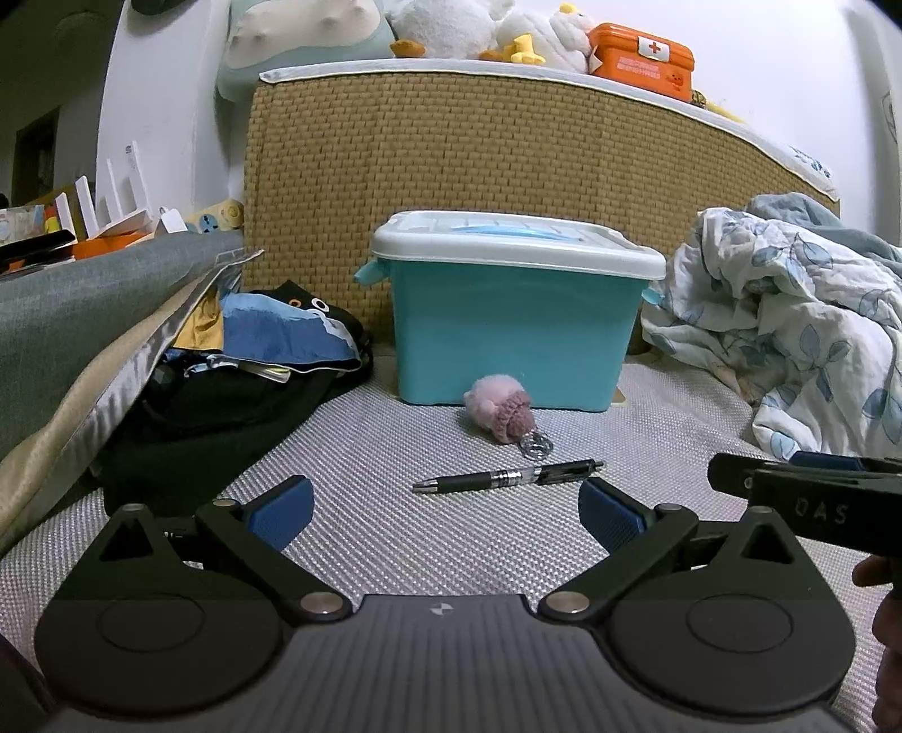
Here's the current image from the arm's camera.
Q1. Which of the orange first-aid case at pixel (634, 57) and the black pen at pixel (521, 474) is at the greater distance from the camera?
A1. the orange first-aid case

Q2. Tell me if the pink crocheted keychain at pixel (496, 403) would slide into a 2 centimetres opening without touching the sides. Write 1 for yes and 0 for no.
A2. 0

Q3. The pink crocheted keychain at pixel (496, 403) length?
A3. 8.4 centimetres

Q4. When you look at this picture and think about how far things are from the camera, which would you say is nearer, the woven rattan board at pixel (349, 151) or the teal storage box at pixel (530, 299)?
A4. the teal storage box

